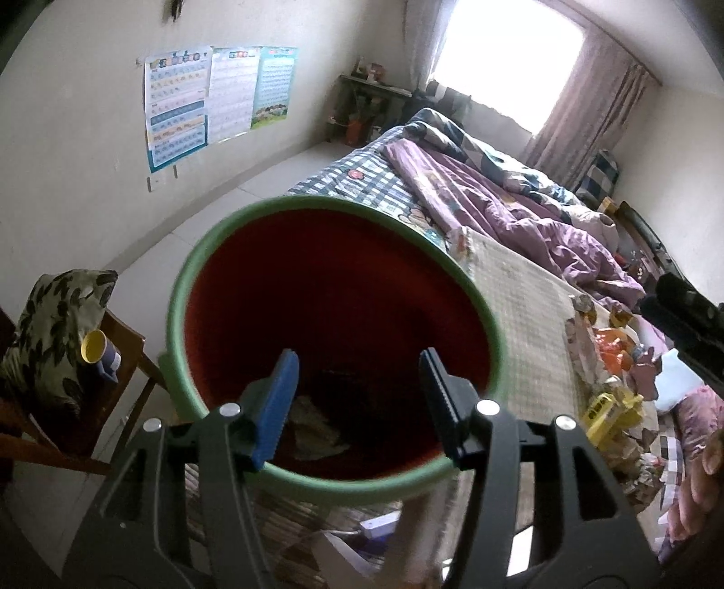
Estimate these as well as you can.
What distance separates the spot at pixel 538,152 from the camera?
~2.09 metres
Tell me which of the spot at pixel 486,108 and the spot at pixel 475,349 sits nearer to the lens.
the spot at pixel 475,349
Is the spot at pixel 377,86 further back in the scene than the spot at pixel 428,240? Answer yes or no.
yes
Which is the more distant of the spot at pixel 310,152 and the spot at pixel 410,292?
the spot at pixel 310,152
